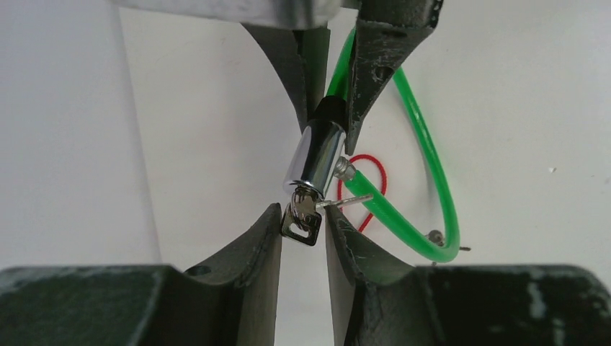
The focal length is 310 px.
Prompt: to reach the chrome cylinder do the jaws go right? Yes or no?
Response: Yes

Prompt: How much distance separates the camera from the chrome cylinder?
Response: 0.155 m

